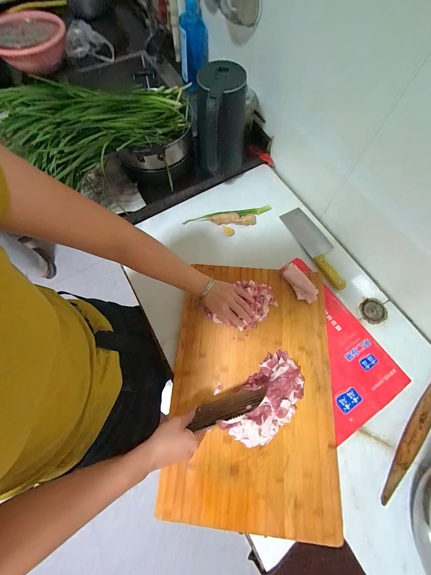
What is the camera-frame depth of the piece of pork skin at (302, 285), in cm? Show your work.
Opposite edges: (286, 265), (313, 302)
True span across the line of sight ≈ 12.1 cm
Apparent span = √((313 − 286)² + (302 − 265)²) = 46 px
Focal length ≈ 220 px
Distance from the camera = focal length × true span ÷ apparent span = 220 × 12.1 ÷ 46 = 57.9 cm
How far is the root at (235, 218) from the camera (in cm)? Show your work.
Opposite edges: (209, 218), (256, 219)
True span across the line of sight ≈ 14.8 cm
Apparent span = √((256 − 209)² + (219 − 218)²) = 47 px
Distance from the camera = focal length × true span ÷ apparent span = 220 × 14.8 ÷ 47 = 69.3 cm
